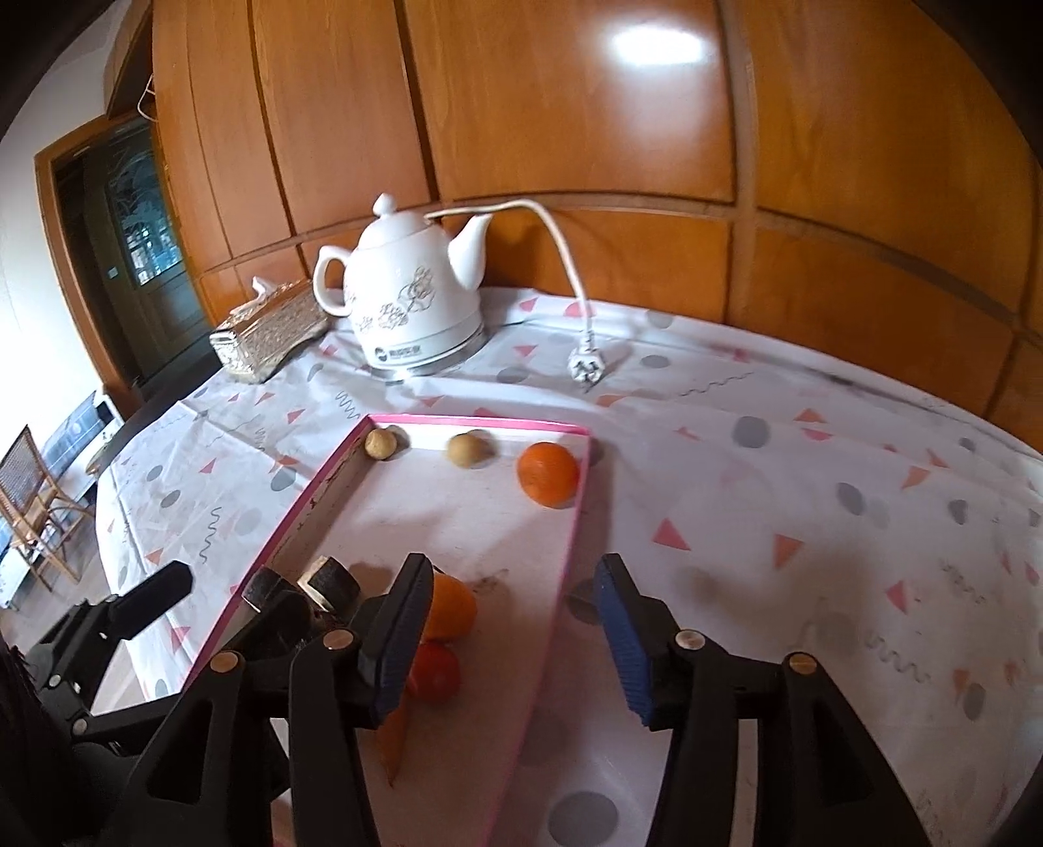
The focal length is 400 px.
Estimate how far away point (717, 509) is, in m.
0.242
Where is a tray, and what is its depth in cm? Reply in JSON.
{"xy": [364, 513], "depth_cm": 27.6}
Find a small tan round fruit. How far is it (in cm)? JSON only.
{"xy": [465, 448], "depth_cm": 29.1}
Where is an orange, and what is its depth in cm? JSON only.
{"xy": [548, 472], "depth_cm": 23.9}
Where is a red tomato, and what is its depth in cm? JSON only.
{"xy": [432, 680], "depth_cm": 16.2}
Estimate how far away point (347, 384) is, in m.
0.421
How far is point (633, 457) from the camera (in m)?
0.281
